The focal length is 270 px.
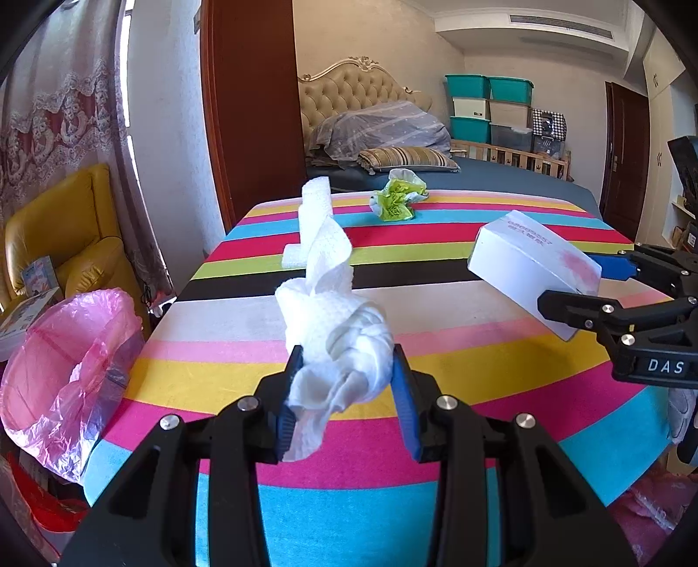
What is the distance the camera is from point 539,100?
2.131 m

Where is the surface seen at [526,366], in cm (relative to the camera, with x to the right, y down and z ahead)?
(12.7, 5.6, 15.5)

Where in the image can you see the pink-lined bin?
[66,362]

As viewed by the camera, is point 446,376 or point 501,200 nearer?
point 446,376

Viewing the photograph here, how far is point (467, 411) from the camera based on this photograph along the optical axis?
0.239 ft

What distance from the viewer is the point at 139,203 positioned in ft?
3.678

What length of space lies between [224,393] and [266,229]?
0.296m

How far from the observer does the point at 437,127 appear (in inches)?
74.32

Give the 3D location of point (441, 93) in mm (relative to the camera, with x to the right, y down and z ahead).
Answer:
(1230, -2557, 2734)

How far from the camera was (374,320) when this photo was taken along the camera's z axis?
0.117 meters

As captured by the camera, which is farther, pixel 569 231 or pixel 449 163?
pixel 449 163

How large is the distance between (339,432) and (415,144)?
6.817 feet

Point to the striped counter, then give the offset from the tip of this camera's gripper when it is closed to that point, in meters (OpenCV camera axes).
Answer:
(479, 348), offset (0.095, 0.010, 0.045)

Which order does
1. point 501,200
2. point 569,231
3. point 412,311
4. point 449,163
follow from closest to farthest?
point 412,311
point 569,231
point 501,200
point 449,163

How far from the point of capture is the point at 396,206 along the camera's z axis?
0.387 meters

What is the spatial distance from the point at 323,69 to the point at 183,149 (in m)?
1.456

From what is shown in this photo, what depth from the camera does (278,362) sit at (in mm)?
182

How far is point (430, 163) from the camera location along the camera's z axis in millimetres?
1350

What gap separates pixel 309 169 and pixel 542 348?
1.858 m
